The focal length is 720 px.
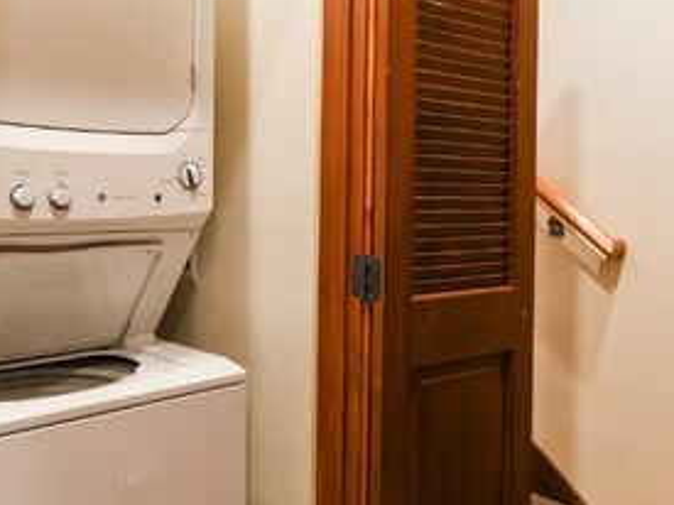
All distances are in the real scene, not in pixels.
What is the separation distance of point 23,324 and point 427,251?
0.86m

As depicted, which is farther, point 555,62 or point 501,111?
point 555,62

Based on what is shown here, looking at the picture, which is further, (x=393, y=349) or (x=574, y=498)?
(x=574, y=498)

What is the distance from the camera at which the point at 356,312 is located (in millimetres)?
1475

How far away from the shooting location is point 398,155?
55.2 inches

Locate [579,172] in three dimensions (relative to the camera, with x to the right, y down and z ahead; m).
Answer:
(0.80, -0.27, 2.35)

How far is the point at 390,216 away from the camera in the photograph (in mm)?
1413

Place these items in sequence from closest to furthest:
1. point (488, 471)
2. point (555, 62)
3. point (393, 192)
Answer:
point (393, 192) → point (488, 471) → point (555, 62)

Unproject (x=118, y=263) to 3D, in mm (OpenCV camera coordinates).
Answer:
(-476, 19, 1593)

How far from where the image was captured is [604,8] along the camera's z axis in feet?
7.36

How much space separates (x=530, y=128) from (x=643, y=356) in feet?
3.17

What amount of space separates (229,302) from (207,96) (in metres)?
0.54

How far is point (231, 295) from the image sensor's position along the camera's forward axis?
1868 millimetres

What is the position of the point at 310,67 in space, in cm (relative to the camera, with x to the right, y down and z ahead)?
(-6, -42, 159)

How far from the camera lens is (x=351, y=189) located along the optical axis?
1.46 meters

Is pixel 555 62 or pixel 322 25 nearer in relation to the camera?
pixel 322 25

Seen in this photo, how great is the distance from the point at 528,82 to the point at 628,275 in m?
0.91

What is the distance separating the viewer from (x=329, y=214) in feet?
4.95

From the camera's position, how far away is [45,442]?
4.18ft

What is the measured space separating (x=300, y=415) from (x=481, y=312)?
47 cm

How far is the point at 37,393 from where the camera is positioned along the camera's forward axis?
151 centimetres

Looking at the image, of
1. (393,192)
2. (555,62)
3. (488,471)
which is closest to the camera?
(393,192)

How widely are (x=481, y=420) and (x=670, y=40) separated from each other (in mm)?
1290
